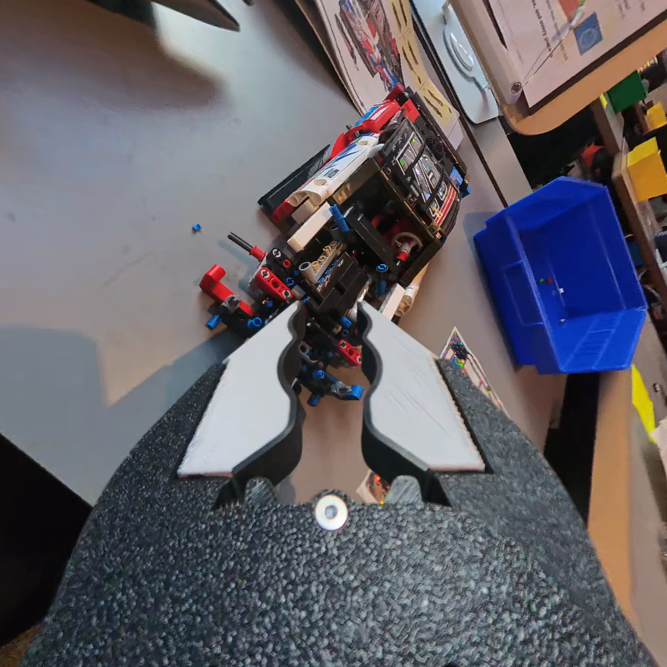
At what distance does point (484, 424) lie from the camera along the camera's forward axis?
7.3 centimetres

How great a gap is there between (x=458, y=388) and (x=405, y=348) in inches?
0.93

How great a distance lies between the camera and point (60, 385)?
121mm

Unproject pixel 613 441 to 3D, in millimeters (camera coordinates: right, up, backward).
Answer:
(329, -126, -328)

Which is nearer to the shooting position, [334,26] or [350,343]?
[350,343]

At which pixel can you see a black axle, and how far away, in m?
(240,241), 0.165 m

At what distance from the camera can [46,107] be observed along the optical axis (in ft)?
0.452

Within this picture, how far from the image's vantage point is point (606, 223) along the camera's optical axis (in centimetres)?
46.3

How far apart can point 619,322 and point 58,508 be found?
641 mm

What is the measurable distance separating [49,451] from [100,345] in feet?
0.154

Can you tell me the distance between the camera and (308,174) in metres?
0.217

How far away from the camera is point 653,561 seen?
0.285 metres

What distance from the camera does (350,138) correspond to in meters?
0.220

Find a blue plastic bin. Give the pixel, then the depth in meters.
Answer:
(563,274), 0.518 meters

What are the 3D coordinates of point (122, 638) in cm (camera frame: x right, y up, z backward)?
(-2.9, -4.1, -3.8)

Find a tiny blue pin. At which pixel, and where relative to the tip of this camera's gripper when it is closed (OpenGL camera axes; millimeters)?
[196,227], offset (-81, 49, -14)

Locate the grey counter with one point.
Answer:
[108,144]

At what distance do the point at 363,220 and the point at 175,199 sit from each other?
0.372ft

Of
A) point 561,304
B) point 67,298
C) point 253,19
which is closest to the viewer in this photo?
point 67,298

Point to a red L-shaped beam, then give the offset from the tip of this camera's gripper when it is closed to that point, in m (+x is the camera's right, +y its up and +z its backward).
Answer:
(220, 287), offset (-0.064, 0.013, -0.008)

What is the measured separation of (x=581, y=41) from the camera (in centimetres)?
34.3

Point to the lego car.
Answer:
[364, 216]

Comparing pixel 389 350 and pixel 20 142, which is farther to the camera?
pixel 20 142
